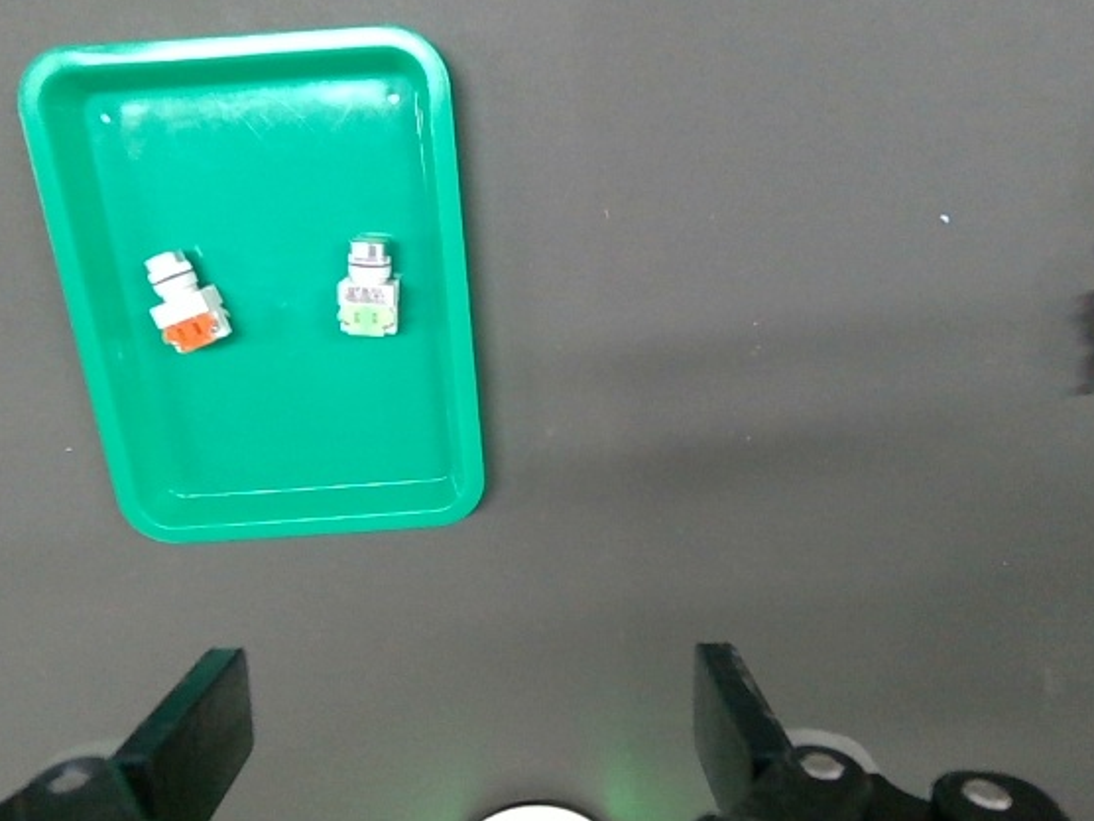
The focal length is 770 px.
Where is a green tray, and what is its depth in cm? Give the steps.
Location: (248, 152)
Edges: (230, 37), (272, 536)
Apparent span = sqrt((272 - 230)^2 + (536 - 37)^2) = 501 px
Physical span: about 33.3 cm
Distance = focal length * physical span / apparent span = 770 * 33.3 / 501 = 51.2 cm
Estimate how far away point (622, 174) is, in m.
0.51
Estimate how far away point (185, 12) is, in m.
0.47
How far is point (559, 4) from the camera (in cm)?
47.7
